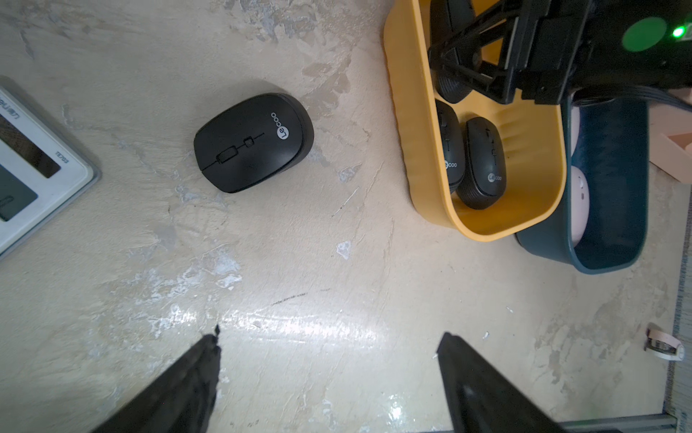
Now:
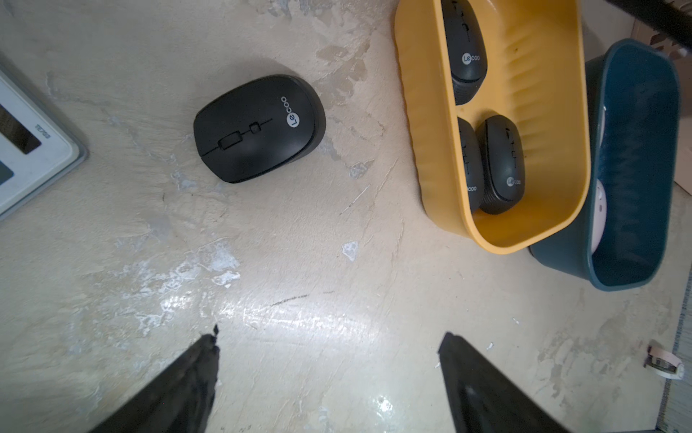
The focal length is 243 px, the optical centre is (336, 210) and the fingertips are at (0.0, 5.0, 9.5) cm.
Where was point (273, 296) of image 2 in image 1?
[274, 296]
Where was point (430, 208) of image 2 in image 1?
[418, 202]
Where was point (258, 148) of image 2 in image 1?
[253, 160]
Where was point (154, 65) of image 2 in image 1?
[156, 92]
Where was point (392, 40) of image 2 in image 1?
[378, 51]
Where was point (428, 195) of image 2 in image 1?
[415, 189]
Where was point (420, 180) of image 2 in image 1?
[408, 176]
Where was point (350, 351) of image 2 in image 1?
[349, 345]
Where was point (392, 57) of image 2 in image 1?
[374, 68]
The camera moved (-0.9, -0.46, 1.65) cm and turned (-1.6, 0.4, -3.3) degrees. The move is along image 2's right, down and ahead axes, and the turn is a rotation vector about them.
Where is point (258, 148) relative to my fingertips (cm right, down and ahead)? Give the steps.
In image 1: (253, 160)
Lens distortion: small
With the camera's turn undone = (253, 160) rotated by (1.6, -0.4, 3.3) degrees = (254, 148)
Parallax in x = 254 - 258 = -4 px, too small to triangulate
Estimated depth ≈ 16.8 cm
Right of the camera ≈ -5.4 cm
Down from the camera ≈ -4.0 cm
From the fingertips = (right, down, depth) - fingertips = (-5.4, -4.0, 16.8) - (0.0, 5.0, 9.5) = (-5.4, -9.0, 7.3) cm
Is that point where the fingertips would close? no
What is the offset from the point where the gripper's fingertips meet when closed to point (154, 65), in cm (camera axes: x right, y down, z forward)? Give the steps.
In image 1: (156, 92)
Lens distortion: small
With the camera's turn undone = (156, 92) rotated by (1.6, -0.4, 3.3) degrees = (158, 72)
Parallax in y = 72 - 65 = 7 px, too small to triangulate
Estimated depth ≈ 16.6 cm
Right of the camera ≈ -12.5 cm
Down from the camera ≈ -9.3 cm
From the fingertips = (right, down, depth) - fingertips = (-12.5, -9.3, 16.6) - (0.0, 5.0, 9.5) = (-12.5, -14.3, 7.1) cm
Is that point where the fingertips would close? no
